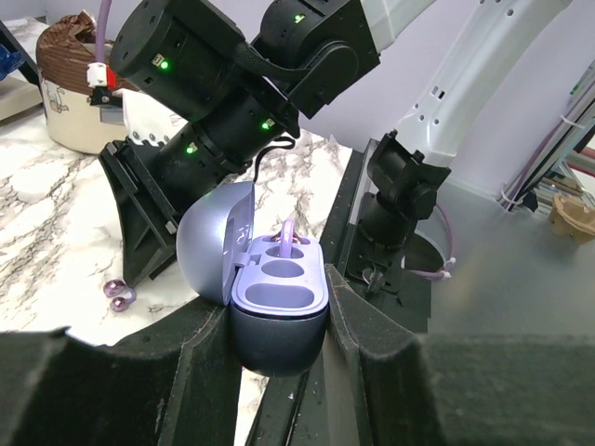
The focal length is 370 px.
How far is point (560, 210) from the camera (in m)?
0.665
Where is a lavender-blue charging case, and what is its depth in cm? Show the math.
Location: (277, 296)
Edge pixels: (207, 195), (316, 358)
Size in the image = √((316 - 207)² + (358 - 195)²) = 196 px
Actual size ≈ 5.4 cm
Distance from the camera = focal length × actual size / size in the image = 370 × 5.4 / 196 = 10.2 cm
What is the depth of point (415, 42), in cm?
62.9
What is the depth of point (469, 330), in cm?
43.9
